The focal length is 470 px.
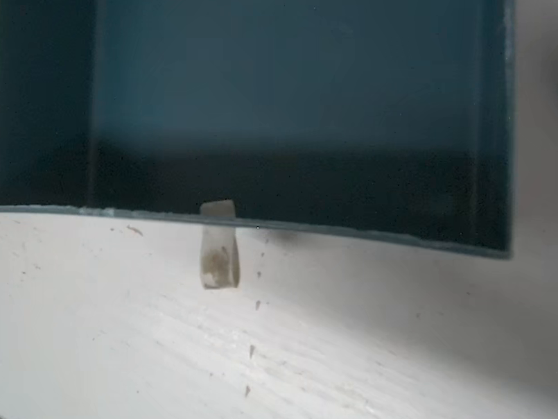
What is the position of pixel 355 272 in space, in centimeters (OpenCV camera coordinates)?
(2.9, 2.3, 19.0)

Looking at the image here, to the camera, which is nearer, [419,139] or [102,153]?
[419,139]

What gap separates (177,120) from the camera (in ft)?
0.681

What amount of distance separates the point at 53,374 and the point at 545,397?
0.712 feet

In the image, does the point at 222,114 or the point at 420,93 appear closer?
the point at 420,93

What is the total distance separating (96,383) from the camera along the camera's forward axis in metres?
0.227

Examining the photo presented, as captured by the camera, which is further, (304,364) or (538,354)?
(304,364)

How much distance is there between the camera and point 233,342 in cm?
20.5

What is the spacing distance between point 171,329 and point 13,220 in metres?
0.112

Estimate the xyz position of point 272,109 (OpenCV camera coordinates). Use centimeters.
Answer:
(-0.4, -3.9, 19.4)

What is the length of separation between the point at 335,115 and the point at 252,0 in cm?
6.0

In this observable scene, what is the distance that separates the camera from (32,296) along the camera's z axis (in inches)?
9.45

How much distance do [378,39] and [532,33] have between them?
0.052 m

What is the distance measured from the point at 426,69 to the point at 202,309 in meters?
0.131

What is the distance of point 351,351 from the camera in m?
0.190

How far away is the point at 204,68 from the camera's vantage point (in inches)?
7.97

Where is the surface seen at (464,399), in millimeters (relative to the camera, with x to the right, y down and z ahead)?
(65, 63, 178)

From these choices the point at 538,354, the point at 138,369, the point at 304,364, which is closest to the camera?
the point at 538,354

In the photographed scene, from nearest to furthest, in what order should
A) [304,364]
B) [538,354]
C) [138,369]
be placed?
[538,354], [304,364], [138,369]

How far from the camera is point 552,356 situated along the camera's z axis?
0.560 ft

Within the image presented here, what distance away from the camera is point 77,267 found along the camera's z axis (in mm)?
231

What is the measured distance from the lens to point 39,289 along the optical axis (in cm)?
23.9

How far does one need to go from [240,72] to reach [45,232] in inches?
5.23
